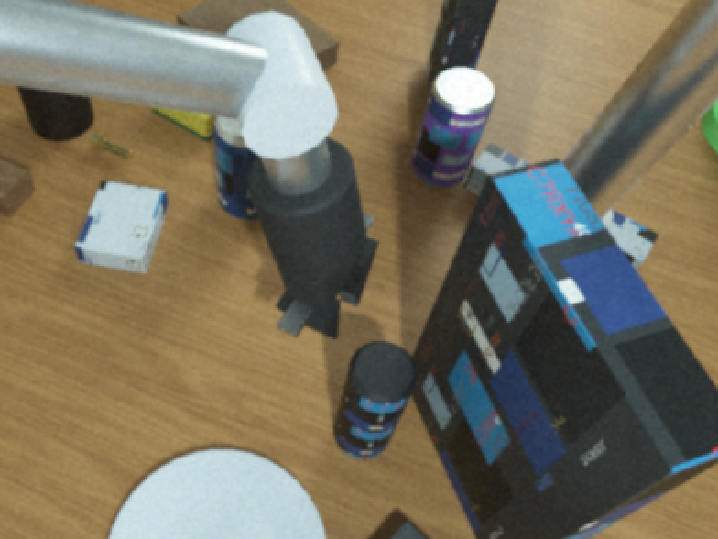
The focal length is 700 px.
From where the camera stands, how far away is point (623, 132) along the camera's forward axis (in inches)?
17.41

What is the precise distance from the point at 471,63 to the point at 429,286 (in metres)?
0.278

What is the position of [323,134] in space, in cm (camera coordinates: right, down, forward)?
(-2.1, -7.7, 40.9)

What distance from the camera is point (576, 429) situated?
419 millimetres

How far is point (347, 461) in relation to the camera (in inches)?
24.81

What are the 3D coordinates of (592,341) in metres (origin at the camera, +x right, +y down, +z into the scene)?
(0.124, 0.039, 0.385)

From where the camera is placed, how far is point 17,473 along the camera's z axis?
0.584 meters

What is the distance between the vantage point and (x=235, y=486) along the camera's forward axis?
1.951 feet

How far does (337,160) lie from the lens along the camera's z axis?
46.4 cm

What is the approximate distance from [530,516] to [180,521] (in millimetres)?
284

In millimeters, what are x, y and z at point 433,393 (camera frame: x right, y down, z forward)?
(64, 108, 619)

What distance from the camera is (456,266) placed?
516 mm

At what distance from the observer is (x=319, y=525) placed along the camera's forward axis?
1.885 ft

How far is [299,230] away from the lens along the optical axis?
45.6 centimetres
